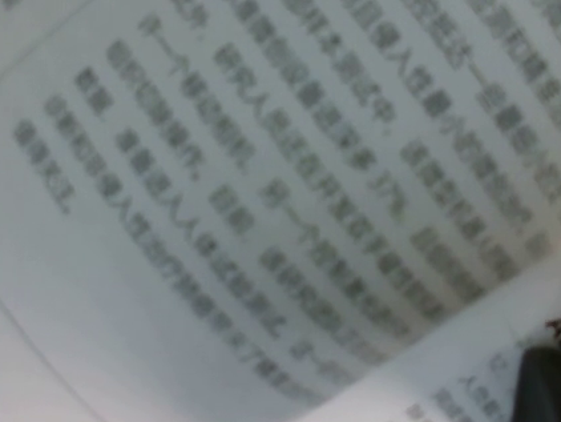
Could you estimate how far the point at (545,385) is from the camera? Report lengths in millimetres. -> It's roughly 108 millimetres from the lens.
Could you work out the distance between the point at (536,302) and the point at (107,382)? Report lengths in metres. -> Estimated: 0.065 metres.
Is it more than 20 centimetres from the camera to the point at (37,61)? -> No
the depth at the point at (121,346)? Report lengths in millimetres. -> The point at (121,346) sits about 122 millimetres away.
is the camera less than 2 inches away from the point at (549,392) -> No
